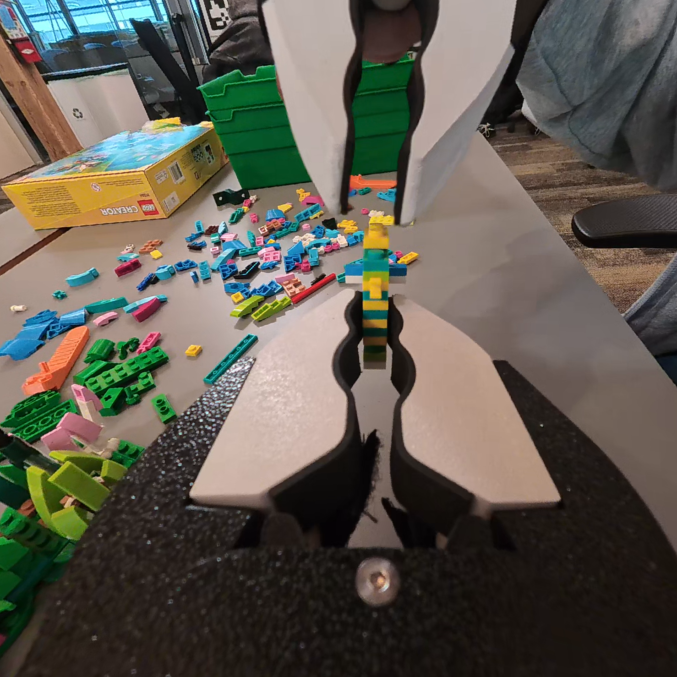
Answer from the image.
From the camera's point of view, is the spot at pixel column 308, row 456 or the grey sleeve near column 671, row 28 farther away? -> The grey sleeve near column 671, row 28
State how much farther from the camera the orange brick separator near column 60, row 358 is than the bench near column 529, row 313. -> Around 4.3 cm
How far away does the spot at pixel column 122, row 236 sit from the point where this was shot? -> Around 47.5 cm
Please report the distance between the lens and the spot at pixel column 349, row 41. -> Around 9.6 cm
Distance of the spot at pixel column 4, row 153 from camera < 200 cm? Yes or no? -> No
